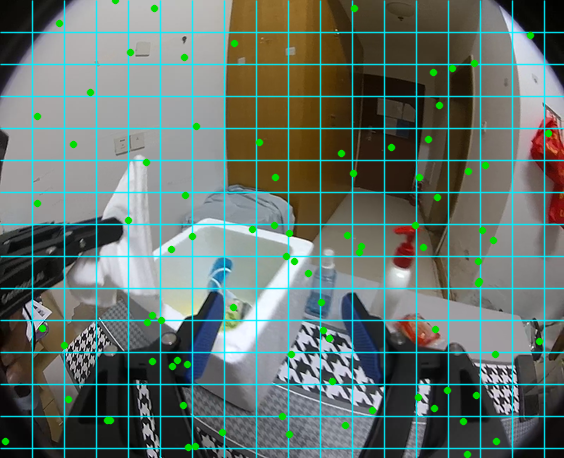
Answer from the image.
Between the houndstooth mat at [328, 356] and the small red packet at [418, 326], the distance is 17 cm.
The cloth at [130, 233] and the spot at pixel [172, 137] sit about 117 cm from each other.
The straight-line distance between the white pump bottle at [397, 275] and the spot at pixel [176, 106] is 130 cm.
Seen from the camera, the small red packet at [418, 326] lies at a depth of 30 cm.
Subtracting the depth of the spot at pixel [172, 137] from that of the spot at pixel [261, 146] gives 32 cm.
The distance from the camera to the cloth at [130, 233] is 13 cm.
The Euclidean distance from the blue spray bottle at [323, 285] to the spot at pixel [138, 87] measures 118 cm.
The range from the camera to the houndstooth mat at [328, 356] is 29 cm.
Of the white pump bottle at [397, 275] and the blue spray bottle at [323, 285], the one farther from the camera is the blue spray bottle.
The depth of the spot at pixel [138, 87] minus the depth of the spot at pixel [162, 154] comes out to -31 cm.
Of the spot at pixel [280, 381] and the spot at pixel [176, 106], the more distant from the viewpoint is the spot at pixel [176, 106].
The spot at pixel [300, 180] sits 134 cm from the camera.
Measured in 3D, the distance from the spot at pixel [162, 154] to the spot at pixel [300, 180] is 85 cm.
